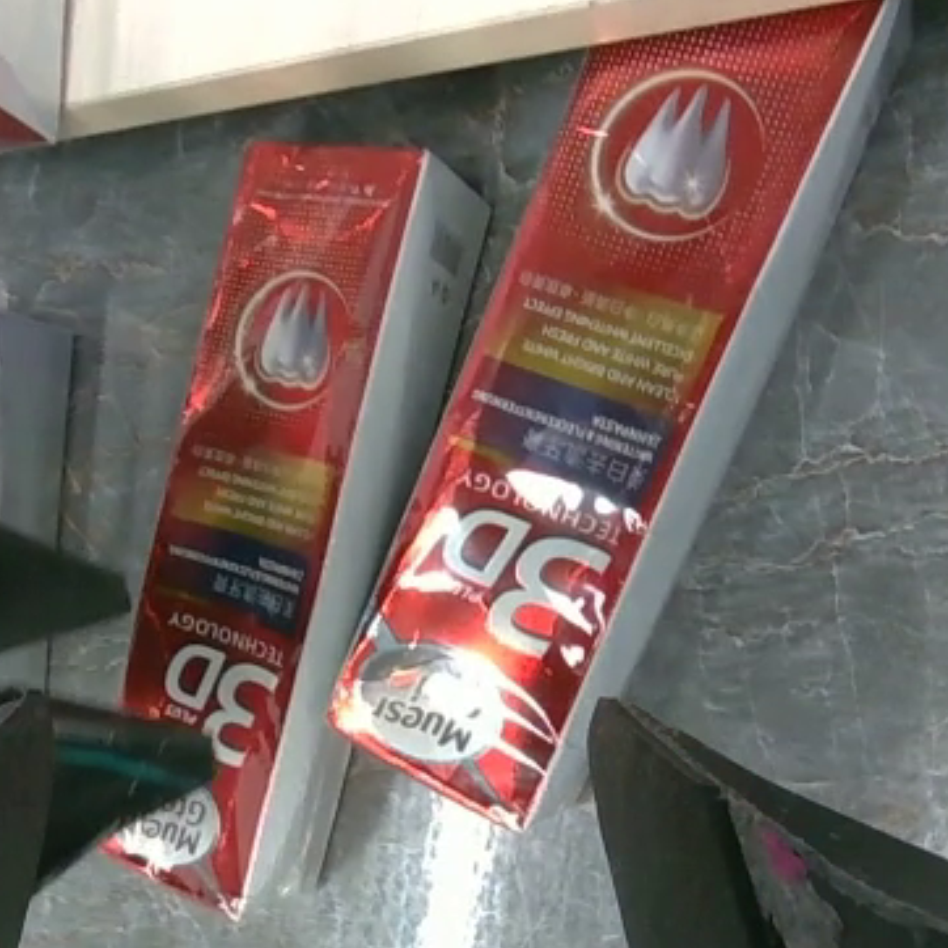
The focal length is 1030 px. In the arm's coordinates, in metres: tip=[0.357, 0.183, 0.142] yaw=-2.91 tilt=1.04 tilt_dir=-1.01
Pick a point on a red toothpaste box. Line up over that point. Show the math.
Red toothpaste box: pixel (679, 221)
Spot straight below the gripper: (513, 707)
Offset right in the image ≈ 0.040 m
Offset up in the image ≈ 0.101 m
Image right, in the arm's axes = (cos(yaw), sin(yaw)) = (cos(-2.91), sin(-2.91)) = (-0.973, -0.230)
Image up, in the arm's axes = (-sin(yaw), cos(yaw)) = (0.230, -0.973)
Move = offset right × image right + offset up × image up = 0.040 × (-0.973, -0.230) + 0.101 × (0.230, -0.973) = (-0.016, -0.107) m
New position = tip + move = (0.357, 0.183) + (-0.016, -0.107) = (0.341, 0.076) m
Distance to move = √((-0.016)² + (-0.107)²) = 0.108 m
Lined up already (within 0.02 m)? 0.108 ≥ 0.02, so no
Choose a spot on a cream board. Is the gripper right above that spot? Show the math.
Cream board: pixel (176, 32)
Spot straight below the gripper: (513, 707)
Offset right in the image ≈ -0.070 m
Offset up in the image ≈ 0.162 m
Image right, in the arm's axes = (cos(yaw), sin(yaw)) = (cos(-2.91), sin(-2.91)) = (-0.973, -0.230)
Image up, in the arm's axes = (-sin(yaw), cos(yaw)) = (0.230, -0.973)
Move = offset right × image right + offset up × image up = -0.070 × (-0.973, -0.230) + 0.162 × (0.230, -0.973) = (0.105, -0.142) m
New position = tip + move = (0.357, 0.183) + (0.105, -0.142) = (0.462, 0.041) m
Distance to move = √(0.105² + (-0.142)²) = 0.177 m
Lined up (within 0.02 m)? 0.177 ≥ 0.02, so no
